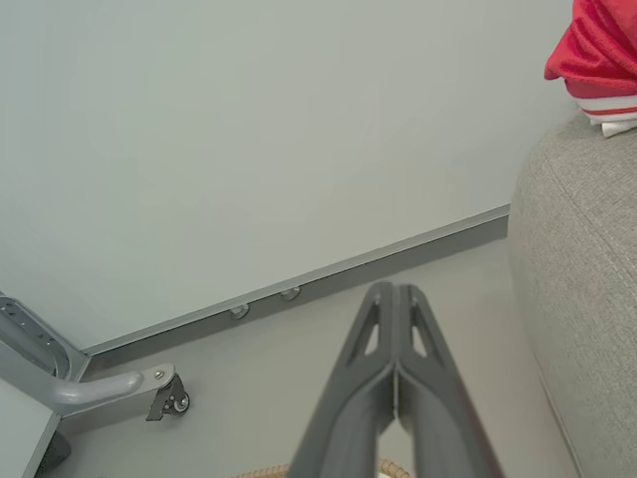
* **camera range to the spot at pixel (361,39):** 57.5 cm
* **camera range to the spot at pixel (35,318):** 85.5 cm
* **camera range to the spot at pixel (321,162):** 67.3 cm
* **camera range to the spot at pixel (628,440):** 20.9 cm
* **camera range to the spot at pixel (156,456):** 73.4 cm
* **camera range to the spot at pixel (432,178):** 68.4 cm
